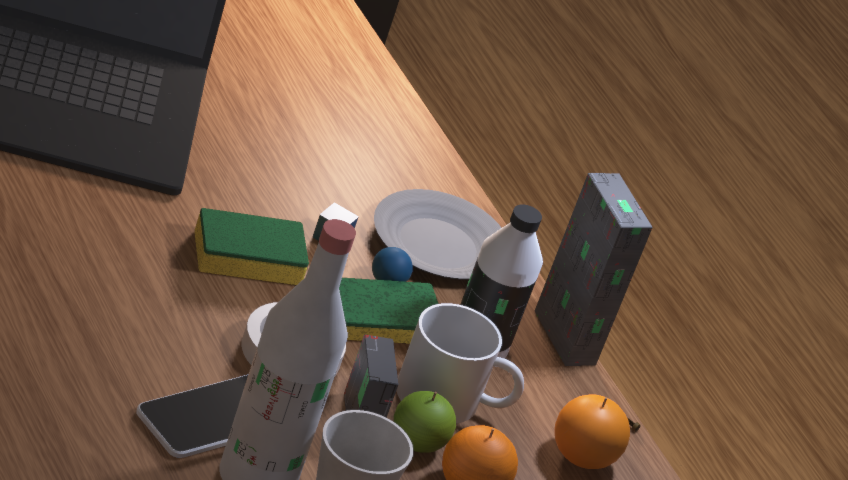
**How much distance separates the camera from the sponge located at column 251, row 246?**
3.04 meters

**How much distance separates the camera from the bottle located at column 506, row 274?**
2.98 meters

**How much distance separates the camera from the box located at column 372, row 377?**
2.85 meters

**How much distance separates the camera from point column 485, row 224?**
3.22 meters

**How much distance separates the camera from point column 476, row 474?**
2.83 meters

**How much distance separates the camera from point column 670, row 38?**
5.13 meters

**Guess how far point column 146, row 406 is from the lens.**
2.83 meters

